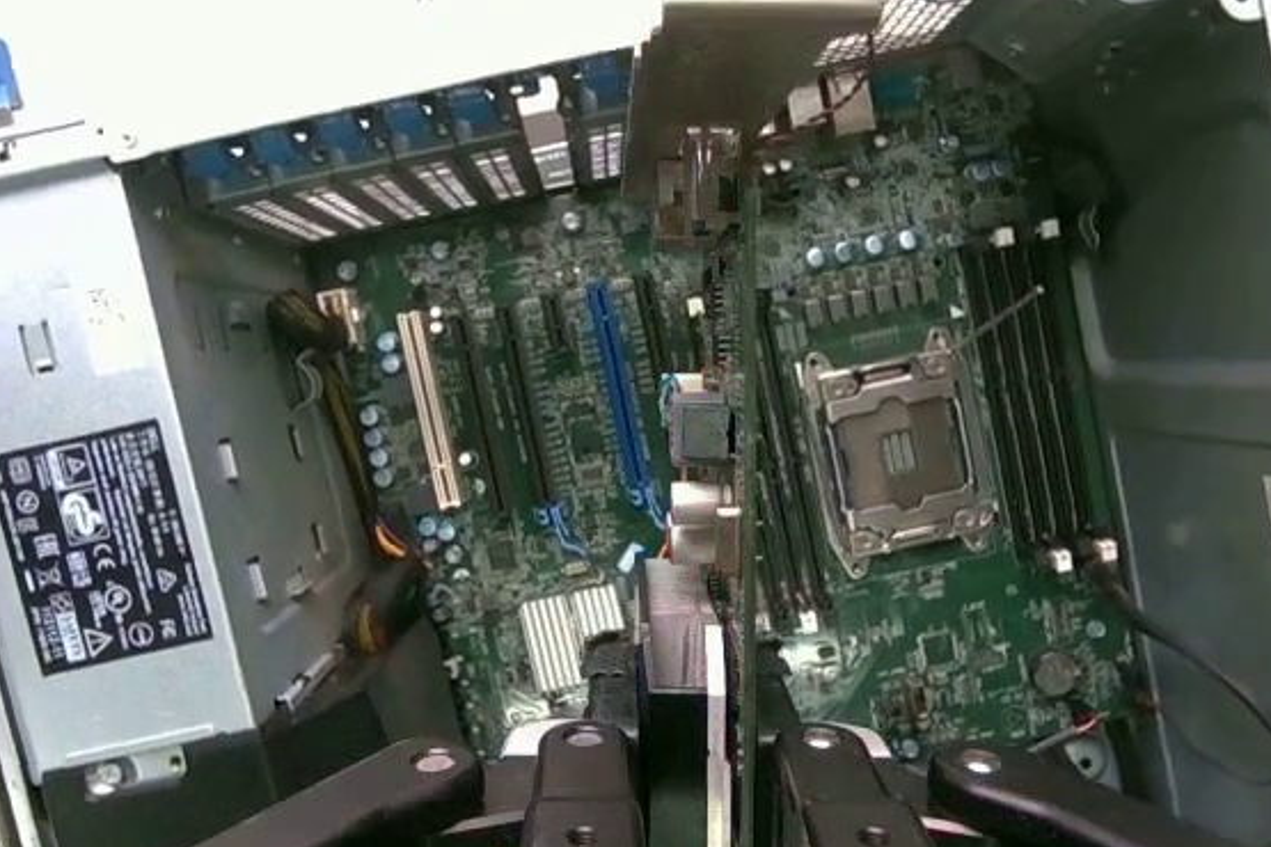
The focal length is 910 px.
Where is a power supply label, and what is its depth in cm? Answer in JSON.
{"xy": [92, 523], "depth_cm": 25.2}
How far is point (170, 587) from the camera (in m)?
0.254
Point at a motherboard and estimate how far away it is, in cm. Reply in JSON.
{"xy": [926, 468], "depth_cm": 40.0}
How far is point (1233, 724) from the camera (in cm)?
34.9
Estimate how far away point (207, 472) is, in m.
0.263
